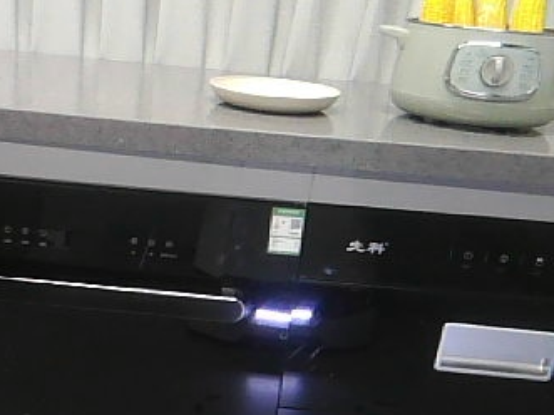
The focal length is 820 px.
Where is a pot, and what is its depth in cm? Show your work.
Pixel: (459, 74)
Edge pixels: (482, 127), (490, 28)
Apparent span = √((490 − 482)² + (127 − 28)²) = 99 px
Real span ≈ 12.8 cm
Distance = focal length × real span / apparent span = 820 × 12.8 / 99 = 106.0 cm
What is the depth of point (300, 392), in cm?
121.6
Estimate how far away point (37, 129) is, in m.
1.079
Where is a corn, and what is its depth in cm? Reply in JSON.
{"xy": [531, 5], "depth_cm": 121.4}
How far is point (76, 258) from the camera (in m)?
1.153
